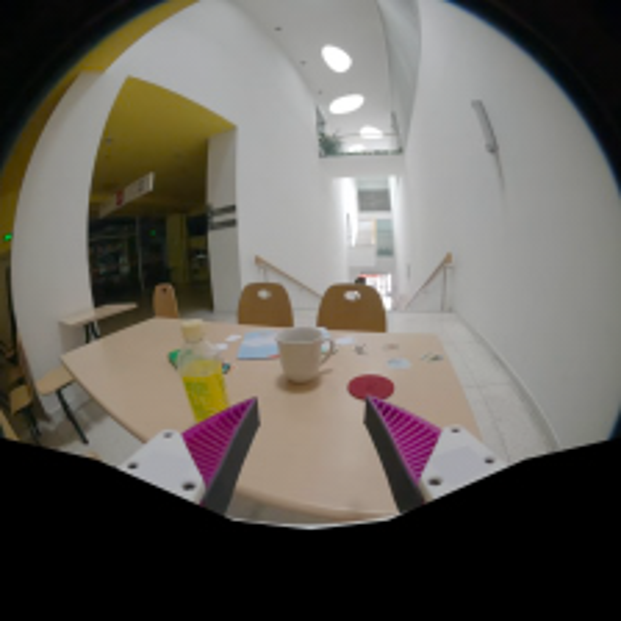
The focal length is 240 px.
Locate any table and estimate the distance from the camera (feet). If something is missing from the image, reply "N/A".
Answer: (x=334, y=444), 1.0 feet
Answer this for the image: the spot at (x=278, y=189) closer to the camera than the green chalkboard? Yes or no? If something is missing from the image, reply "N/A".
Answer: N/A
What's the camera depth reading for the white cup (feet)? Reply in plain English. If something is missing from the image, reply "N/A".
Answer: It's about 1.4 feet away.
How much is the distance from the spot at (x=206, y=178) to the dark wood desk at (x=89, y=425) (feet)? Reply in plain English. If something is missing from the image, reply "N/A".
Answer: N/A
